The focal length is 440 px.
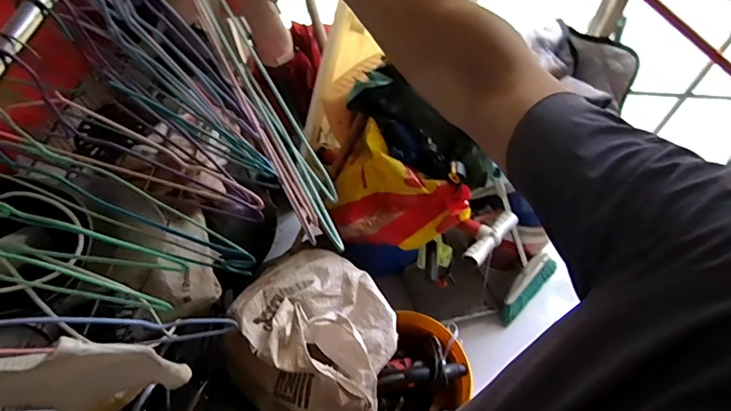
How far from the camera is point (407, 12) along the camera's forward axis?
37.8 cm

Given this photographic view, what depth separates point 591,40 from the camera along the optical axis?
3.854ft

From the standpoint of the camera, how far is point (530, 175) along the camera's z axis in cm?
30.5

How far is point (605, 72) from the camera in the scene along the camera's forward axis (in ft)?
3.894

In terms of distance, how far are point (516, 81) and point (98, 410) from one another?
56.0 centimetres

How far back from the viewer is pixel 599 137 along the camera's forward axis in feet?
0.907

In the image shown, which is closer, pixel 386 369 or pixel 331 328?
pixel 331 328

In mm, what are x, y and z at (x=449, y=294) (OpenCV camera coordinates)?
(294, 310, 1557)

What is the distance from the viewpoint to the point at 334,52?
1043 mm

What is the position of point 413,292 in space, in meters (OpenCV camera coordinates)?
(0.165, 0.301, 1.540)

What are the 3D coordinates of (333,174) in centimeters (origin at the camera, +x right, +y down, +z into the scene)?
(-9.0, -8.6, 124.8)

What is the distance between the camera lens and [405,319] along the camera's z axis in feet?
3.451

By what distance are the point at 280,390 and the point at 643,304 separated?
26.99 inches

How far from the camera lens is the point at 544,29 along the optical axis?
116.1 centimetres

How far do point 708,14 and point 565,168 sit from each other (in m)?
1.290

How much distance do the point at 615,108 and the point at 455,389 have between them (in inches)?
33.42

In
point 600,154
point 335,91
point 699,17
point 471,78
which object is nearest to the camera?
point 600,154

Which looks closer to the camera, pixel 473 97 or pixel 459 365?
pixel 473 97

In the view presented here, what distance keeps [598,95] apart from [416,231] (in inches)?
22.29

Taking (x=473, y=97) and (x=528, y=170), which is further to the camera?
(x=473, y=97)

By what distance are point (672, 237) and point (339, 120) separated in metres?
0.942

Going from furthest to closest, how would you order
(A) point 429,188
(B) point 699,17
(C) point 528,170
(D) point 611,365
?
(B) point 699,17, (A) point 429,188, (C) point 528,170, (D) point 611,365

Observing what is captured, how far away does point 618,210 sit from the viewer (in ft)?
0.852
